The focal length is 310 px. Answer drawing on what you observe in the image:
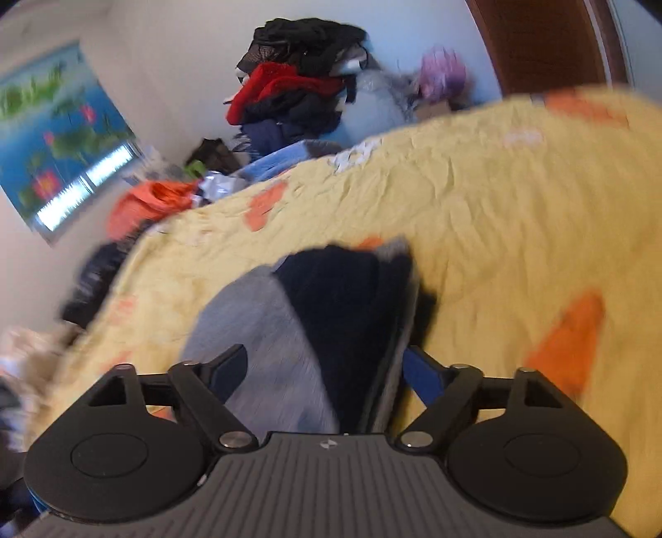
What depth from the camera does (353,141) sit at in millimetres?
1563

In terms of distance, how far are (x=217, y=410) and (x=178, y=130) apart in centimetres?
310.7

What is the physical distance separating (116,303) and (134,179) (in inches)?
67.56

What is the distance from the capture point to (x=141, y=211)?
35.69 inches

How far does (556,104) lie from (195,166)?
7.827 feet

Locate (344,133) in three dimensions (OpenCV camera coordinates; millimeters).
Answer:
(87, -788, 1554)

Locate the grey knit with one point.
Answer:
(265,343)

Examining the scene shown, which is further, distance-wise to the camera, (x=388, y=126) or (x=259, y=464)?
(x=388, y=126)

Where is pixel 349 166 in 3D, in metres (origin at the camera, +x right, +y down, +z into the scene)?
(0.036, -0.185, 0.492)

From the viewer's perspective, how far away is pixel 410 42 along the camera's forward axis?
5.002ft

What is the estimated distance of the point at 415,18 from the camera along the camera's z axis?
54.79 inches

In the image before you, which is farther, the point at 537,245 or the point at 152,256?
the point at 152,256

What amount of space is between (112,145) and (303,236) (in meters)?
2.471

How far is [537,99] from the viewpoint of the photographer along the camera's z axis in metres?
0.377

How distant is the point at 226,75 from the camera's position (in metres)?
2.012

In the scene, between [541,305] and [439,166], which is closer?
[541,305]

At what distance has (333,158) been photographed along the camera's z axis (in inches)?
21.50

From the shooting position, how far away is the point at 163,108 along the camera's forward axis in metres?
2.288
